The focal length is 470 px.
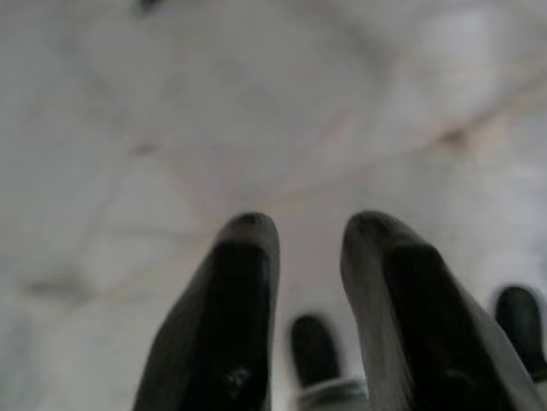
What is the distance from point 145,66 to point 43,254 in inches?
14.43

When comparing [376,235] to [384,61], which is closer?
[376,235]

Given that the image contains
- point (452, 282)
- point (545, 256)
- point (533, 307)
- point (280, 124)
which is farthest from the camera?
point (280, 124)

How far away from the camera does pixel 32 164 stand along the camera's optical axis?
811 millimetres

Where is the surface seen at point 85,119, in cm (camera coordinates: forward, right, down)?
(80.8, -32.6, -14.9)

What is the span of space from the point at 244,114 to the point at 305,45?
0.529 feet

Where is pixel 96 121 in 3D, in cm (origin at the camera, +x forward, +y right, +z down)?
(80.6, -30.5, -14.6)

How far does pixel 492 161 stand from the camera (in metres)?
0.72

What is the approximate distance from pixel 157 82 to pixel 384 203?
437 millimetres

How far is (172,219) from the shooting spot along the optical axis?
0.77 m

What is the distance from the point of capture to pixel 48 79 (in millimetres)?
817

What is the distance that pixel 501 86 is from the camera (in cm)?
76.0

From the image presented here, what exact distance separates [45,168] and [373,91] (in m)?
0.58

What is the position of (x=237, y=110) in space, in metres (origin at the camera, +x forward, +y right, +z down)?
(0.793, -0.060, -0.162)

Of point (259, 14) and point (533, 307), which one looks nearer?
point (533, 307)

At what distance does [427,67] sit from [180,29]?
16.95 inches

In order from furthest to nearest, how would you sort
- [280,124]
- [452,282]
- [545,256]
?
[280,124]
[545,256]
[452,282]

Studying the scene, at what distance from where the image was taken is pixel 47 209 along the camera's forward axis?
803mm

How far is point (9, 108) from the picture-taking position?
81.9 cm

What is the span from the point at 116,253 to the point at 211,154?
0.23 m

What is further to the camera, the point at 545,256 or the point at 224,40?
the point at 224,40

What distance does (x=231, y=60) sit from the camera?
2.640ft

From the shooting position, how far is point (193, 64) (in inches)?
31.71
